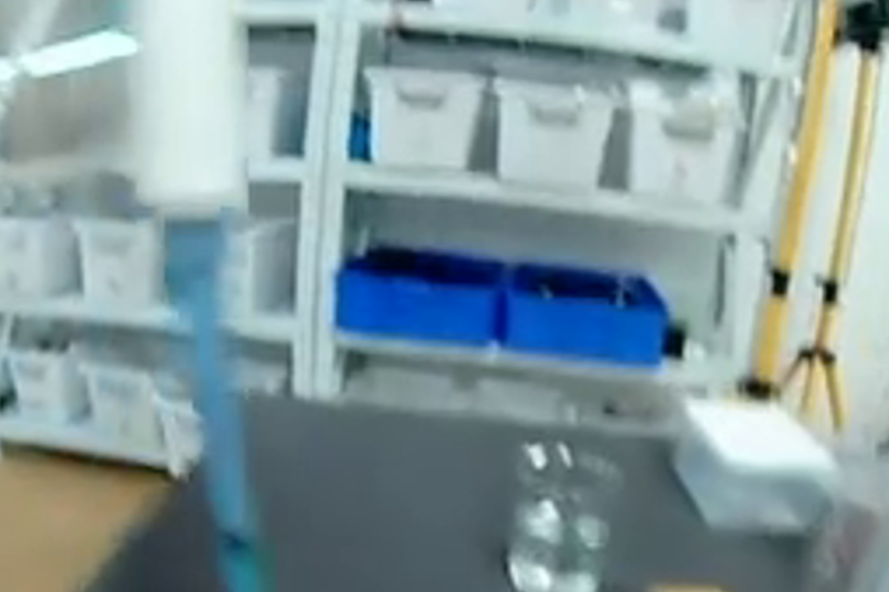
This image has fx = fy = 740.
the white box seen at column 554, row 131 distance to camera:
165.9 cm
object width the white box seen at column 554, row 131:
24.8 cm
